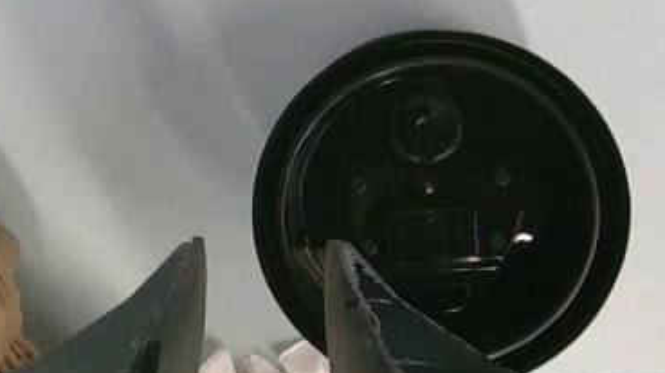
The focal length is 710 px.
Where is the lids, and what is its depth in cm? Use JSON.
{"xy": [446, 195], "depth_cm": 16.7}
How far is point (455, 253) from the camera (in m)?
0.169
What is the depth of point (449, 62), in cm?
15.9
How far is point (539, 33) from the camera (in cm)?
22.1
